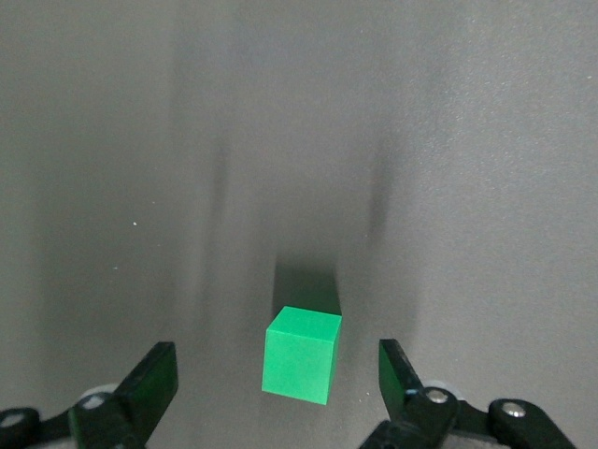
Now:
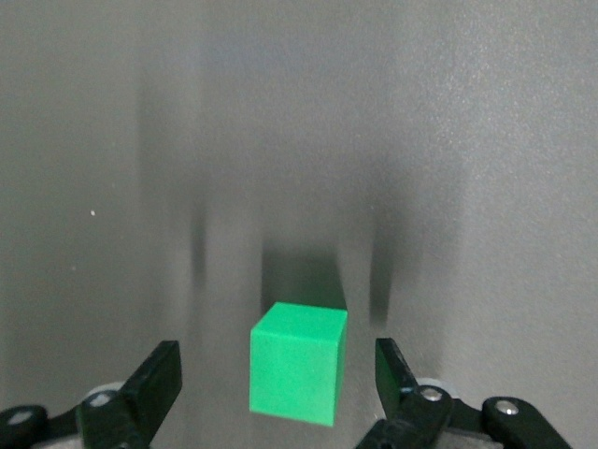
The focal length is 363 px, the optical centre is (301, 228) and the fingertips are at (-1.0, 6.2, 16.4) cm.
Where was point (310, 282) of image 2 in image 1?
[313, 291]
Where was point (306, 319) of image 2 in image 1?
[309, 321]
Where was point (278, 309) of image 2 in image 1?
[287, 312]
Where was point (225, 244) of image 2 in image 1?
[245, 257]
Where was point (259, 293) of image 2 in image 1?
[271, 298]
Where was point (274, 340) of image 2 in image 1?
[283, 337]
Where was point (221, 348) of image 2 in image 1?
[237, 341]
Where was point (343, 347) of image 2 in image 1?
[337, 344]
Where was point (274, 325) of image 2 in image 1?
[284, 325]
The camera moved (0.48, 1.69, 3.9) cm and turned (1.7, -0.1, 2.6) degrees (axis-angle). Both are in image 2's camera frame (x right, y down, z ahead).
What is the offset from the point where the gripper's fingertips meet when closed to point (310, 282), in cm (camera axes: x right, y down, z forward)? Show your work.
Same point in image 1: (313, 291)
Lens distortion: small
With the camera's turn undone = (313, 291) rotated by (-1.7, 0.1, -2.6) degrees = (317, 302)
Disparity in y = 302 - 282 = 20 px
Pixels from centre = 302 - 228 = 74 px
Depth = (focal length * move down - pixels from centre * move ahead) / disparity = (363 * 1.69 - 74 * 3.9) / 20 = (613.47 - 288.6) / 20 = 324.87 / 20 = 16.2 cm
Right of the camera = (x - centre x) * depth / focal length = (310 - 301) * 16.2 / 363 = 0.4 cm
Down from the camera = (y - centre y) * depth / focal length = (282 - 228) * 16.2 / 363 = 2.4 cm
From the fingertips = (right, down, depth) - fingertips = (0.4, 2.4, 16.2) - (-1.0, 6.2, 16.4) = (1.4, -3.8, -0.2) cm
Between the fingers? no
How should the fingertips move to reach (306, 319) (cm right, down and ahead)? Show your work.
Same point in image 1: (309, 321)
Lens distortion: small
With the camera's turn undone = (309, 321) rotated by (-1.7, 0.1, -2.6) degrees = (314, 332)
Disparity in y = 332 - 319 = 13 px
Pixels from centre = 332 - 228 = 104 px
Depth = (focal length * move down - pixels from centre * move ahead) / disparity = (363 * 1.69 - 104 * 3.9) / 13 = (613.47 - 405.6) / 13 = 207.87 / 13 = 16.0 cm
Right of the camera = (x - centre x) * depth / focal length = (306 - 301) * 16.0 / 363 = 0.2 cm
Down from the camera = (y - centre y) * depth / focal length = (319 - 228) * 16.0 / 363 = 4.0 cm
From the fingertips = (right, down, depth) - fingertips = (0.2, 4.0, 16.0) - (-1.0, 6.2, 16.4) = (1.2, -2.2, -0.4) cm
Between the fingers? no
